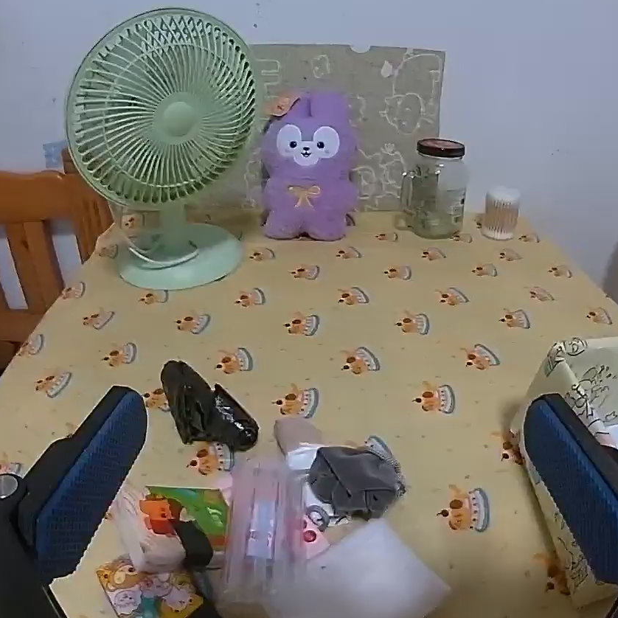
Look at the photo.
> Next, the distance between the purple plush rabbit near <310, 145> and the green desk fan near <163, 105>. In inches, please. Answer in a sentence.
The straight-line distance between the purple plush rabbit near <310, 145> and the green desk fan near <163, 105> is 11.7 inches.
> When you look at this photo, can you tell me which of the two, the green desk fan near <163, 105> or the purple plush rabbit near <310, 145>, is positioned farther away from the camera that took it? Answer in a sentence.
Of the green desk fan near <163, 105> and the purple plush rabbit near <310, 145>, the one farther from the camera is the purple plush rabbit.
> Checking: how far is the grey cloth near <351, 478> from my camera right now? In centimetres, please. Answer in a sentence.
The camera sees the grey cloth near <351, 478> at a depth of 26.3 centimetres.
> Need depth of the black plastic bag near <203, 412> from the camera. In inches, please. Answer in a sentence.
From the viewpoint of this photo, the black plastic bag near <203, 412> is 13.4 inches away.
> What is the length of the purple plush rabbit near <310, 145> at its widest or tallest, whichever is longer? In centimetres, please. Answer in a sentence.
The overall length of the purple plush rabbit near <310, 145> works out to 22.9 centimetres.
